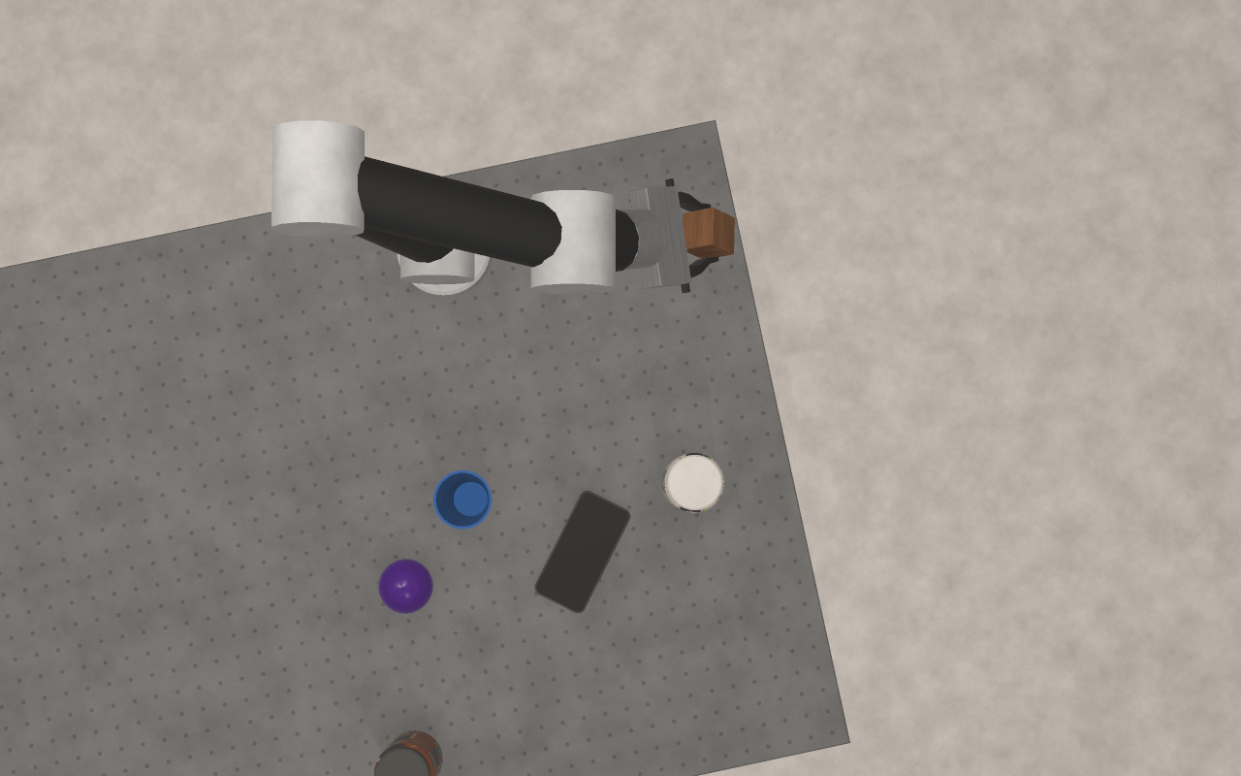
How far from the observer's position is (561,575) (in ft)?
6.349

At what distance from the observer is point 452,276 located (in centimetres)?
184.3

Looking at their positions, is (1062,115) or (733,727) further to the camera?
(1062,115)

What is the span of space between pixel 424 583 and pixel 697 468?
14.40 inches

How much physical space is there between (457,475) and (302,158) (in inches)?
20.52

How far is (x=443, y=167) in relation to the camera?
2704 millimetres

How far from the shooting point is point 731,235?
6.007 feet

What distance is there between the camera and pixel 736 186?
2704 millimetres

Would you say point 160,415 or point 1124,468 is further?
point 1124,468

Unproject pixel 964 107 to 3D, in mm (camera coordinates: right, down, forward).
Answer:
(596, -487, 2714)

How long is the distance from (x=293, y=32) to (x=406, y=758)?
142.1 cm

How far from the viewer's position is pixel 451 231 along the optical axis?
1.543m

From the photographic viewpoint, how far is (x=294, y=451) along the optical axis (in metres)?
1.952

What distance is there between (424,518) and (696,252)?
47.6 cm

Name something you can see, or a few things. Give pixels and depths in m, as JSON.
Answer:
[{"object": "phone", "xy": [582, 552], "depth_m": 1.937}, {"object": "cup", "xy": [462, 500], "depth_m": 1.945}]

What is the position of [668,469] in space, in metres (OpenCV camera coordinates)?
(0.056, 0.095, 1.818)

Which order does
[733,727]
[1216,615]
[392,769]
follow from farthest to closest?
[1216,615]
[733,727]
[392,769]

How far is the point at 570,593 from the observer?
1934mm
